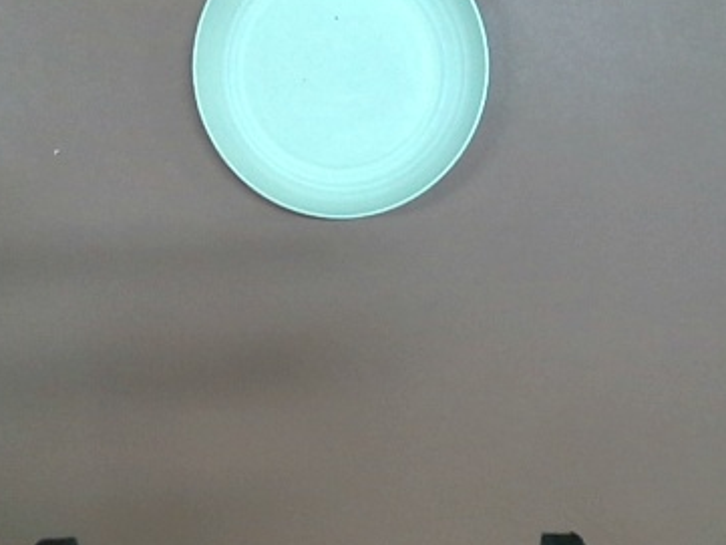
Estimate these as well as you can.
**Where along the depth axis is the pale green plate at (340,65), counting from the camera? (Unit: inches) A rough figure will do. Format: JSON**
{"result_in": 24}

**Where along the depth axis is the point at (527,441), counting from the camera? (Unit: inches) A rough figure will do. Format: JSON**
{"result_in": 26}

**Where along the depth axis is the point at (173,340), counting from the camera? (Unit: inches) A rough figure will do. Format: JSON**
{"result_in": 26}

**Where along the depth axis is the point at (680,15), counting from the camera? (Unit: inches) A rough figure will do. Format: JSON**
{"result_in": 23}

